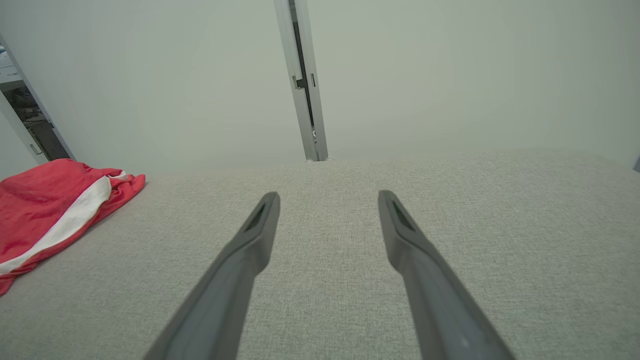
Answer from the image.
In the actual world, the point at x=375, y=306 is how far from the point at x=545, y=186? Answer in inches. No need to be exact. 11 inches
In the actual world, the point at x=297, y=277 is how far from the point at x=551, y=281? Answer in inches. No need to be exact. 9 inches
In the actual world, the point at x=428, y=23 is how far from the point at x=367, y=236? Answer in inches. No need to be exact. 23 inches
